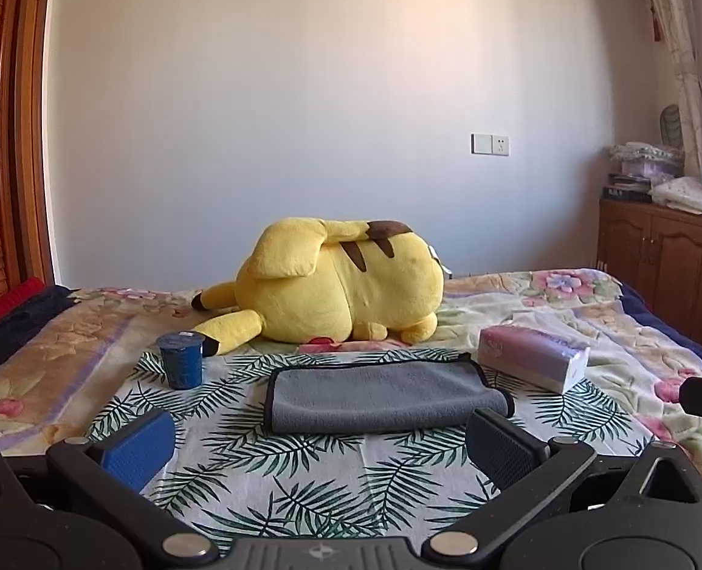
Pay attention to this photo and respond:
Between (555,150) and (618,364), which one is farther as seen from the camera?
(555,150)

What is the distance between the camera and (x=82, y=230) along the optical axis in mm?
1723

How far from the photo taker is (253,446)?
45.2cm

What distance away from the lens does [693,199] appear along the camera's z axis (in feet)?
4.205

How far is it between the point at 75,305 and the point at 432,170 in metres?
1.424

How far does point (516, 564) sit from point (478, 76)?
6.480 feet

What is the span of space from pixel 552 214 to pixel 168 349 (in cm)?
178.8

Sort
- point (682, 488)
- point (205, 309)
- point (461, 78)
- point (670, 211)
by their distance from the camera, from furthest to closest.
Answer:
point (461, 78), point (670, 211), point (205, 309), point (682, 488)

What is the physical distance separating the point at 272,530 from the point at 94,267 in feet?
5.958

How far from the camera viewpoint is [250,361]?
67.5 cm

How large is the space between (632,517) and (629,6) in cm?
256.2

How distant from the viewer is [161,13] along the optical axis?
1526mm

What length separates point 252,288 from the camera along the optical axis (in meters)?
0.775

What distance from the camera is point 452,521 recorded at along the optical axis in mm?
346

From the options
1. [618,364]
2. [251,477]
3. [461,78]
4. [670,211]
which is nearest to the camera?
[251,477]

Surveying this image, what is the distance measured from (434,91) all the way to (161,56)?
3.714ft

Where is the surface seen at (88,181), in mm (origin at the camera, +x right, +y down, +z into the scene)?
(-1115, -460, 1671)

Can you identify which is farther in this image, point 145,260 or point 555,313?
point 145,260

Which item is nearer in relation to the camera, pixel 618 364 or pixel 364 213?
pixel 618 364

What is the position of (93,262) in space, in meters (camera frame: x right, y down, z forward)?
(-1.130, -0.110, 1.768)

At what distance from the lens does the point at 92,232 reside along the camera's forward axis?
1.731m

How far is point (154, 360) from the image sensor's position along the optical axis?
26.07 inches

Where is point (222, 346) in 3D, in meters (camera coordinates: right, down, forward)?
(-0.206, 0.098, 0.701)
